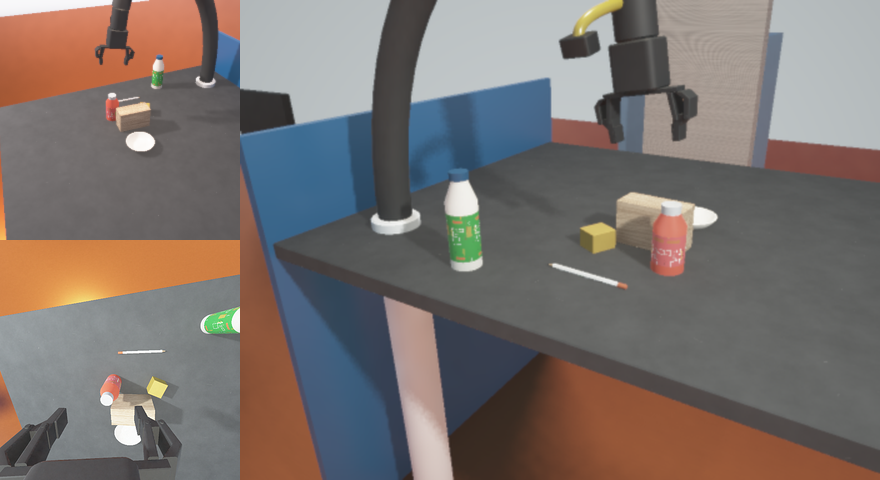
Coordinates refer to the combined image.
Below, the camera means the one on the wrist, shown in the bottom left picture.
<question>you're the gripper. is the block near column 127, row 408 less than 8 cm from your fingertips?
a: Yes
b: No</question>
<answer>b: No</answer>
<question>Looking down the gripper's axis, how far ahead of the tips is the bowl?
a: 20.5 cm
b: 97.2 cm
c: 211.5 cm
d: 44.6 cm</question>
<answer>a: 20.5 cm</answer>
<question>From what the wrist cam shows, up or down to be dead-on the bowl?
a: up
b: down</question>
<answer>b: down</answer>
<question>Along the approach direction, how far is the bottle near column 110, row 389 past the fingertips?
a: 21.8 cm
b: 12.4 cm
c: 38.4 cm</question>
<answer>b: 12.4 cm</answer>
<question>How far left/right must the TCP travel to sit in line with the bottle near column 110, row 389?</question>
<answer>0.7 cm right</answer>
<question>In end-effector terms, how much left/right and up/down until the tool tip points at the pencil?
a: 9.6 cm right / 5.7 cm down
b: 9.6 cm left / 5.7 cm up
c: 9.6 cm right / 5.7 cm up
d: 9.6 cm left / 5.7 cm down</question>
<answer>c: 9.6 cm right / 5.7 cm up</answer>
